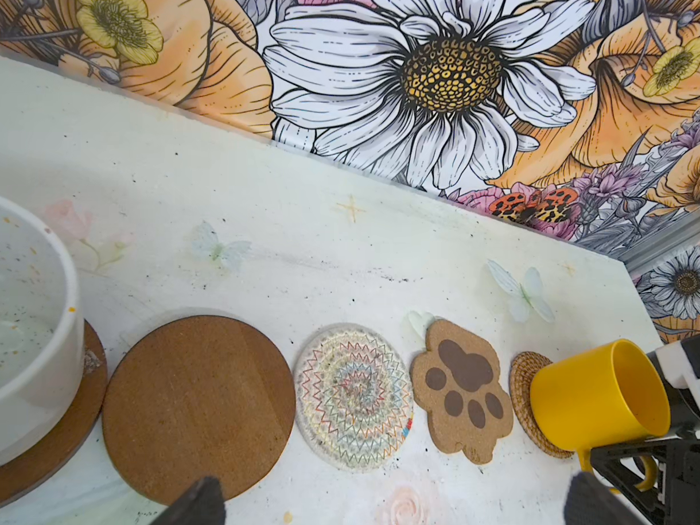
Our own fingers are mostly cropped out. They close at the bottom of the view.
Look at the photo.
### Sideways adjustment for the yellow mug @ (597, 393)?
To line the gripper up with the yellow mug @ (597, 393), it needs to move 17.9 cm right.

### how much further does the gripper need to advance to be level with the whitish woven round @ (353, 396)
Along where the gripper points, the separation between its tips and the whitish woven round @ (353, 396) is 16.9 cm.

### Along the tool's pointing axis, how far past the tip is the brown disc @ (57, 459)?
Counting only the direction the gripper points, the brown disc @ (57, 459) is ahead of the jaw tips by 7.6 cm.

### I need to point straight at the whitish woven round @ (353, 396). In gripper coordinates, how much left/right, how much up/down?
To line the gripper up with the whitish woven round @ (353, 396) in its own frame, it should move 3.2 cm left and 12.3 cm down.

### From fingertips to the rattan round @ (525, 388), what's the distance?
Distance from the claw tips to the rattan round @ (525, 388) is estimated at 35.2 cm.

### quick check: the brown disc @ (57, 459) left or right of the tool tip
Relative to the gripper, the brown disc @ (57, 459) is on the left.

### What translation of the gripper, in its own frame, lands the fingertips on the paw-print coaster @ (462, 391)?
The hand-frame displacement from the fingertips to the paw-print coaster @ (462, 391) is 6.4 cm right, 16.3 cm down and 21.8 cm forward.

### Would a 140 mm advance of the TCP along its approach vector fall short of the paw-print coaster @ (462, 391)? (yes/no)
Yes

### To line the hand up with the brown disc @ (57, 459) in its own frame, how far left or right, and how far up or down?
To line the gripper up with the brown disc @ (57, 459) in its own frame, it should move 16.9 cm left and 7.6 cm down.

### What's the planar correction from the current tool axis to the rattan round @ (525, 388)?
The alignment correction needed for the rattan round @ (525, 388) in gripper coordinates is 14.0 cm right and 19.5 cm down.

